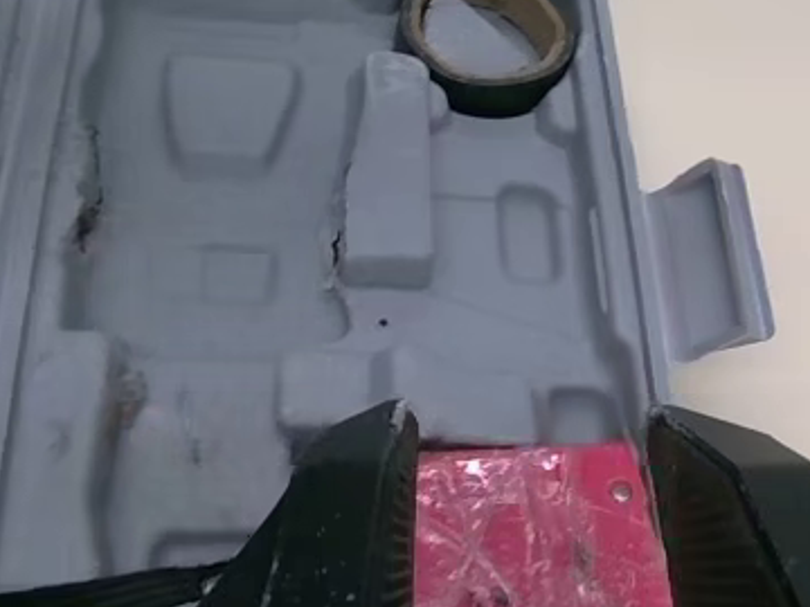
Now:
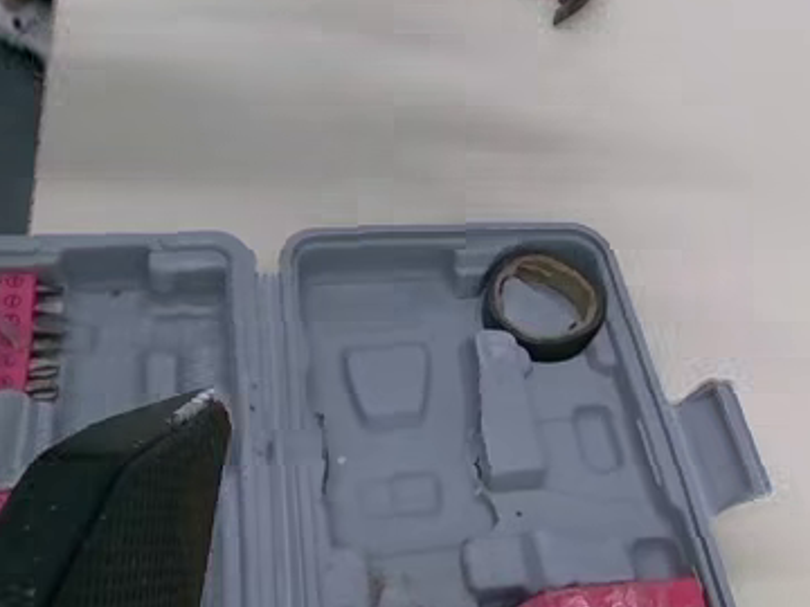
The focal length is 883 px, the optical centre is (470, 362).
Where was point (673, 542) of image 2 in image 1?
[611, 398]
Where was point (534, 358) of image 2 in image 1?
[456, 106]
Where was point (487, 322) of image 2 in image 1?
[395, 46]
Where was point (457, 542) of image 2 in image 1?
[276, 352]
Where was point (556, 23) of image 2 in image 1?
out of view
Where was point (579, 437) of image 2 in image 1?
[502, 228]
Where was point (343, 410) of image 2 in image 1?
[146, 138]
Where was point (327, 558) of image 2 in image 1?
[45, 343]
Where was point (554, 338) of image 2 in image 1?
[490, 79]
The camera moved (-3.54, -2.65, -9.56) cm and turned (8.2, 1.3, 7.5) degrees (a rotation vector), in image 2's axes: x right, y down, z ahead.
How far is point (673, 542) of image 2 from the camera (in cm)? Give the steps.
Same point in image 1: (611, 398)
Lens distortion: small
With the camera's turn undone = (611, 398) rotated by (-8.2, -1.3, -7.5) degrees = (604, 508)
Shift in x = 604 − 673 = -69 px
Pixels from centre = 604 − 470 = 134 px
Depth = (focal length × move right − pixels from centre × move ahead) ÷ shift = (883 × (-3.54) − 134 × (-9.56)) ÷ (-69) = (-3125.82 − (-1281.04)) ÷ (-69) = -1844.78 ÷ (-69) = 26.7 cm
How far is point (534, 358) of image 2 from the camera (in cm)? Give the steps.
Same point in image 1: (456, 106)
Lens distortion: small
With the camera's turn undone = (456, 106) rotated by (-8.2, -1.3, -7.5) degrees = (412, 243)
Shift in x = 412 − 534 = -122 px
Pixels from centre = 412 − 470 = -58 px
Depth = (focal length × move right − pixels from centre × move ahead) ÷ shift = (883 × (-3.54) − (-58) × (-9.56)) ÷ (-122) = (-3125.82 − 554.48) ÷ (-122) = -3680.3 ÷ (-122) = 30.2 cm
